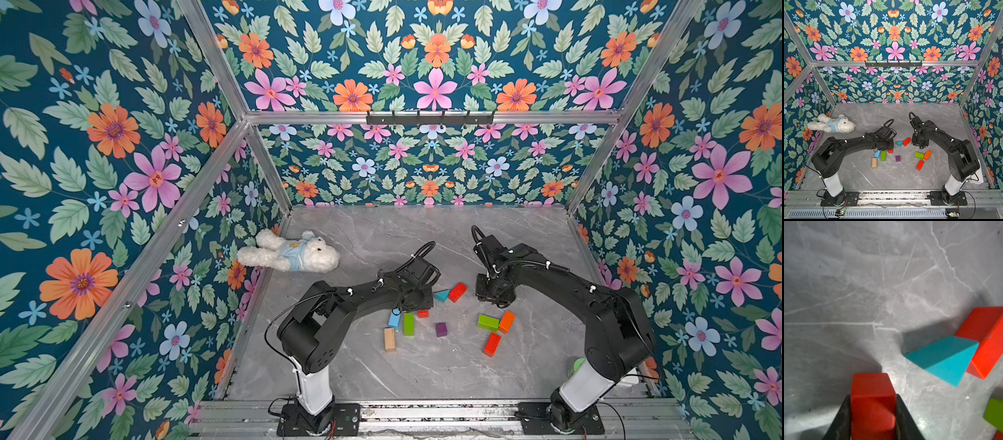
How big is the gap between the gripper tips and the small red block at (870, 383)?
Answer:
About 1.8 centimeters.
